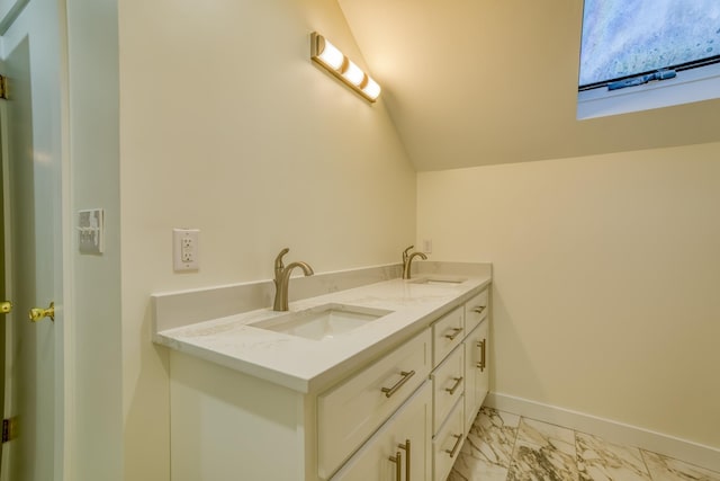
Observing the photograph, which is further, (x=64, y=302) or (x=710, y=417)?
(x=710, y=417)

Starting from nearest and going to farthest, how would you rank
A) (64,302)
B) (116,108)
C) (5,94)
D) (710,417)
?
(116,108) < (64,302) < (5,94) < (710,417)

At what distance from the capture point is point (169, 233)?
890 mm

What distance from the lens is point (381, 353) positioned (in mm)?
840

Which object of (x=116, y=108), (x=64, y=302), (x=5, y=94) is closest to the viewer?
(x=116, y=108)

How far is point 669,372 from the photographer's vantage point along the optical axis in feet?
5.54

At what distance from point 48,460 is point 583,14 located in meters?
2.58

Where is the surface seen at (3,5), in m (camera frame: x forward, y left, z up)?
(1.13, 1.22, 0.81)

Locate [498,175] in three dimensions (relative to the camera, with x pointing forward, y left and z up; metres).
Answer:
(2.09, -0.88, 0.41)

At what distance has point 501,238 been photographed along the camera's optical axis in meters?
2.09

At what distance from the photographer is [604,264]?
71.8 inches

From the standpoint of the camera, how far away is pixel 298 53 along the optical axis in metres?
1.31

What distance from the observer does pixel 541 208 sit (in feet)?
6.45

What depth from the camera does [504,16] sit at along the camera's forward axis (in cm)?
147

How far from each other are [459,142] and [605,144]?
0.76 m

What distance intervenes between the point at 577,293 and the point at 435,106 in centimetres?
135

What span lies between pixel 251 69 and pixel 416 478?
1.43 meters

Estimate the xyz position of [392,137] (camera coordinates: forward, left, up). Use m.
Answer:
(2.05, -0.20, 0.64)

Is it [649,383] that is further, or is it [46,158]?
[649,383]

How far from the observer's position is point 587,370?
1.87 metres

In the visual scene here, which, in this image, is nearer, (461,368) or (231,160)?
(231,160)

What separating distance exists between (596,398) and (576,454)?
354 millimetres

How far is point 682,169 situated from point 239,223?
2.11 m
